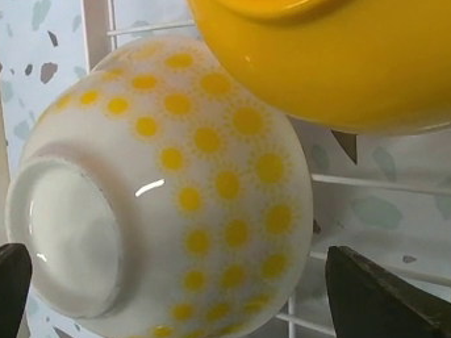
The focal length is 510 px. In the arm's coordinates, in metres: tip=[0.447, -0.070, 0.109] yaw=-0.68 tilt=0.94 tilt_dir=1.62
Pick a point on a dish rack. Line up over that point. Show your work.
Dish rack: at (374, 203)
Where the gripper would land: (177, 255)
Gap right in the image ~ 0.019 m
Gap up in the image ~ 0.002 m
Image right, in the arm's axes = (cos(yaw), sin(yaw)) = (cos(-0.68), sin(-0.68)) = (0.778, -0.629)
Image up, in the arm's axes = (-sin(yaw), cos(yaw)) = (0.629, 0.778)
Move = gap right * image right + gap up * image up = 0.019 * (0.778, -0.629) + 0.002 * (0.629, 0.778) = (0.016, -0.010) m
Goal = tip + move = (0.447, -0.070) + (0.016, -0.010) = (0.463, -0.080) m
Distance to move = sqrt(0.016**2 + (-0.010)**2) = 0.019 m
Lined up to begin with (within 0.02 m)? 0.019 < 0.02, so yes
